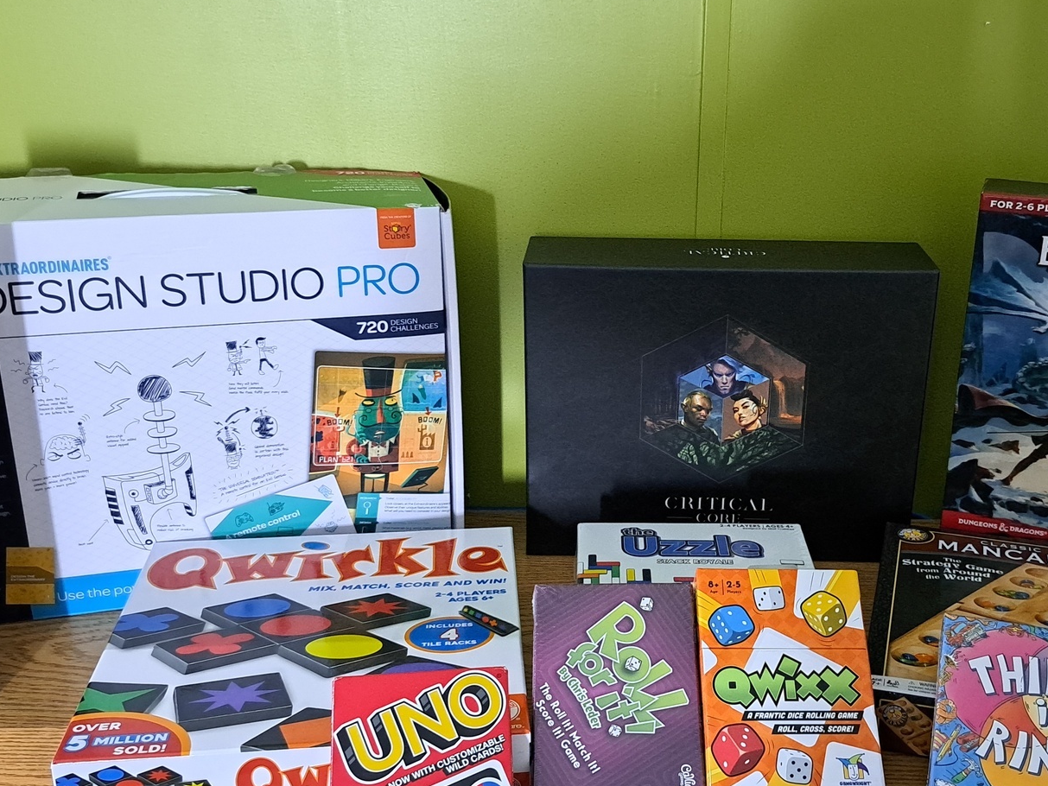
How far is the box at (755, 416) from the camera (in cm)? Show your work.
Opposite edges: (526, 398), (924, 398)
Actual size ≈ 32.3 cm
Apparent size = 924 − 526 = 398 px
Focal length ≈ 1230 px
Distance = focal length × actual size ÷ apparent size = 1230 × 32.3 ÷ 398 = 99.8 cm
